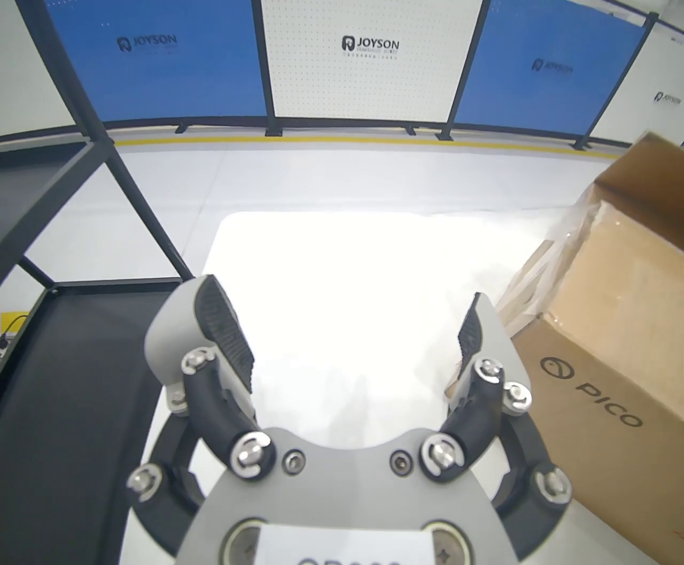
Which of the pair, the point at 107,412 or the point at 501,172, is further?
the point at 501,172

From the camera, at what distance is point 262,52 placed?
5.386ft

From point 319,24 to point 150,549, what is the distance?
2.340 m

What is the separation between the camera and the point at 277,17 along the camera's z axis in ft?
4.949

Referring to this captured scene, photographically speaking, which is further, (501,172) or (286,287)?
(501,172)

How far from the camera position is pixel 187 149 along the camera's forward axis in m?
1.825

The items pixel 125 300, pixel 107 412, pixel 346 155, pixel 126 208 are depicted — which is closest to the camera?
pixel 107 412

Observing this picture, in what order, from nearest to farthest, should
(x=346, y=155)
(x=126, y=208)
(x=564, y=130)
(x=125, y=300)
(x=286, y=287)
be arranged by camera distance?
(x=286, y=287), (x=125, y=300), (x=126, y=208), (x=346, y=155), (x=564, y=130)

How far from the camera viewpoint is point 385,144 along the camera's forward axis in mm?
2055

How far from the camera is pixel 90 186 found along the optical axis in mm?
1491

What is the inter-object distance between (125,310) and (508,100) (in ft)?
9.430

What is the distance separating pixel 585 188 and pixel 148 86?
3.350 m

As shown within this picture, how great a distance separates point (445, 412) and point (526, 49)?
2715 mm

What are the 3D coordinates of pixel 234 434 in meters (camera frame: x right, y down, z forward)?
(-0.028, 0.038, 0.062)

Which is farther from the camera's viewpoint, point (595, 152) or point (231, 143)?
point (595, 152)

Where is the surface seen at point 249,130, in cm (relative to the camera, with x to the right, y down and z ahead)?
(-80.5, -124.0, 204.2)

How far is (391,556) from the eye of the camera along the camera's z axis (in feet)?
0.142

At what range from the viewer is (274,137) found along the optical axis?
2005mm

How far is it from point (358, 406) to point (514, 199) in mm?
1958

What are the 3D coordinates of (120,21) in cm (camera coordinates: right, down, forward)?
(-141.7, -162.1, 137.2)

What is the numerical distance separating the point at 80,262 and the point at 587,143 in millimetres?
4042

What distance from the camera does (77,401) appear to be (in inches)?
17.89

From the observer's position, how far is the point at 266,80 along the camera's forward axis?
69.79 inches
